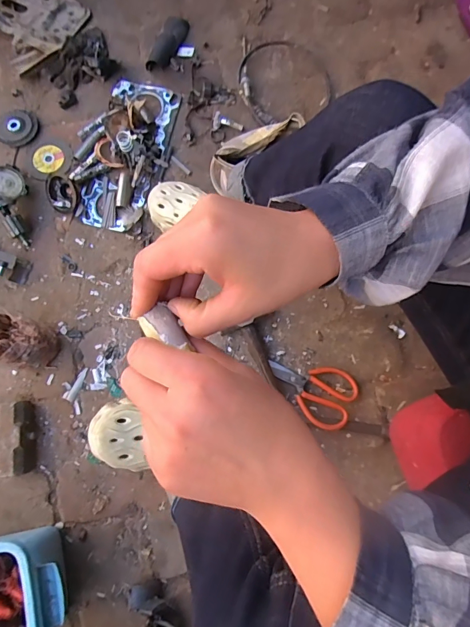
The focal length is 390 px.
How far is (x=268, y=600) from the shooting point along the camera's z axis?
0.267 meters

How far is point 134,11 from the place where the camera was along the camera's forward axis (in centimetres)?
85.5

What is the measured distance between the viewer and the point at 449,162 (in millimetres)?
242

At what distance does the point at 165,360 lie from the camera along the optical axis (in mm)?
217

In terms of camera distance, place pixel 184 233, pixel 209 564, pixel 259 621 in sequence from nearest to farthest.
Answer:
1. pixel 184 233
2. pixel 259 621
3. pixel 209 564

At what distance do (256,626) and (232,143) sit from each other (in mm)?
720

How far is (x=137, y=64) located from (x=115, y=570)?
99.1cm

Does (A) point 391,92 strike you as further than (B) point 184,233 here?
Yes

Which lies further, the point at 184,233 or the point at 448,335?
the point at 448,335

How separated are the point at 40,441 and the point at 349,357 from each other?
0.607 meters

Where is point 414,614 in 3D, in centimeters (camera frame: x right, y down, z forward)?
(9.5, 15.9, 20.7)

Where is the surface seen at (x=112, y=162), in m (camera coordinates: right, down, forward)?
(-0.250, -0.307, 0.799)

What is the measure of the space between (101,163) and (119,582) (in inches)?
30.92

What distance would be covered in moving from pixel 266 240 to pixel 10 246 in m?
0.742

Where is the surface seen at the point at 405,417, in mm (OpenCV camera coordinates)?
(277, 169, 634)

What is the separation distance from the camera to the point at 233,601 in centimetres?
27.7

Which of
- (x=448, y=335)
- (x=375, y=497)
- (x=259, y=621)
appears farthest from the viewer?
(x=375, y=497)

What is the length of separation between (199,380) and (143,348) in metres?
0.041

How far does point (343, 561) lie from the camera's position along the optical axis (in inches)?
8.33

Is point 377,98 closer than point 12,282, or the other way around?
point 377,98

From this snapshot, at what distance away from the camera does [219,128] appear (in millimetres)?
825

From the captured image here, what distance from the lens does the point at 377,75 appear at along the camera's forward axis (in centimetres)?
85.4

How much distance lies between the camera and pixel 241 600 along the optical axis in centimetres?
27.3
